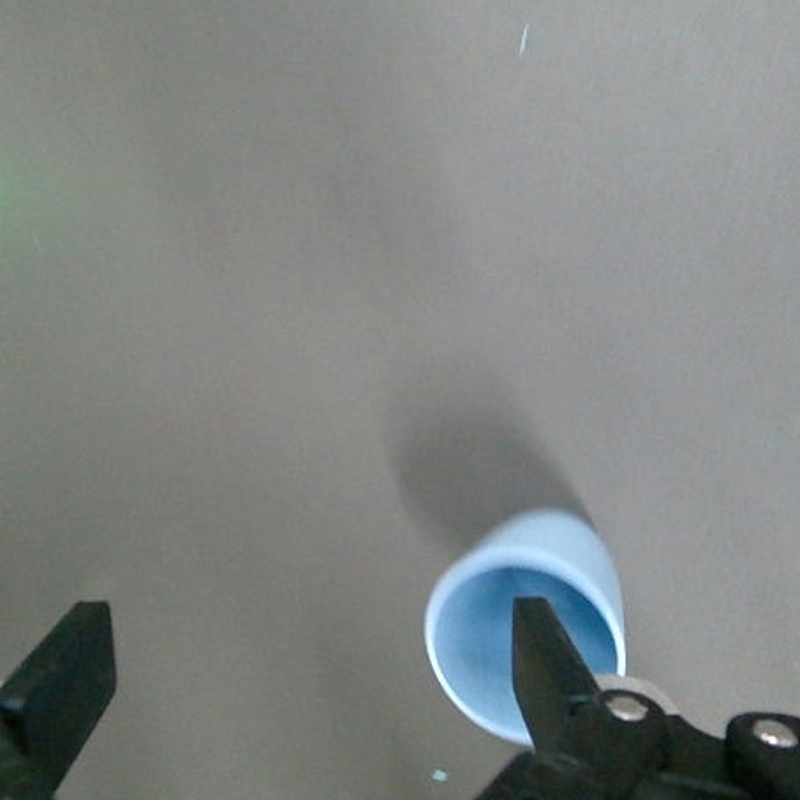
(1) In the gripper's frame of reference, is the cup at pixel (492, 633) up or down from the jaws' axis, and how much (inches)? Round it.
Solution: down: 3 in
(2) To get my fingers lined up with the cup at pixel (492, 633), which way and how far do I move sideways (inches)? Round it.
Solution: right: 3 in
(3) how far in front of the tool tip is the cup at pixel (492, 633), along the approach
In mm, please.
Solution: 166 mm
